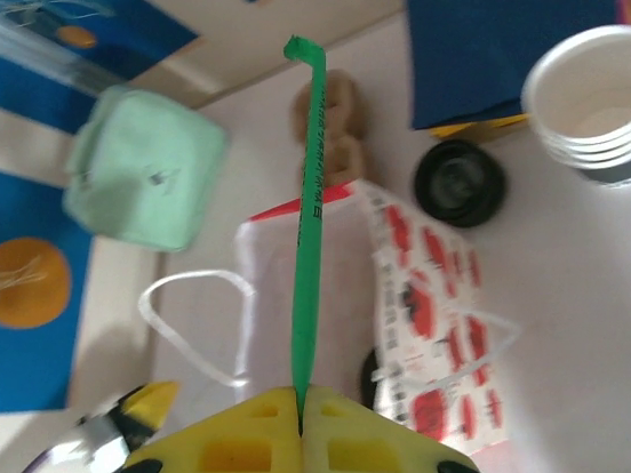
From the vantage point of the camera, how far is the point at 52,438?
2.547 ft

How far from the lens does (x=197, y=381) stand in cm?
77.8

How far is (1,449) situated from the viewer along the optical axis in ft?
2.339

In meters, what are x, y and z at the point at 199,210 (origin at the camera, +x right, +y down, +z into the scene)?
(-0.225, -0.050, 0.864)

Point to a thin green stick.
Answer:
(306, 203)

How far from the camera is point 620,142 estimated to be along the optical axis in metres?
0.335

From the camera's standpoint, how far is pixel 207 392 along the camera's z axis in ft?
2.497

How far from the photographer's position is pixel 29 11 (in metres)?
0.739

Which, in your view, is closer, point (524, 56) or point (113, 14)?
point (524, 56)

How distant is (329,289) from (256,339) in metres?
0.122

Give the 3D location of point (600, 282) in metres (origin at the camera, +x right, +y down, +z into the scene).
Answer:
(0.275, 0.045, 0.442)

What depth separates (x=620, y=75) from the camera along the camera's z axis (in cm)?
37.9

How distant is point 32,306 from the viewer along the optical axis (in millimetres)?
776

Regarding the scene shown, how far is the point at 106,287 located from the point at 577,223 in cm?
82.0

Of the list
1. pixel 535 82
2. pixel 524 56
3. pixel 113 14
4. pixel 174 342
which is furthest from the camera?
pixel 174 342

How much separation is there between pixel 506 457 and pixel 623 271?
0.707 feet

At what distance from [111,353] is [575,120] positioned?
0.870m

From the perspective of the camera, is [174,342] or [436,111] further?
[174,342]
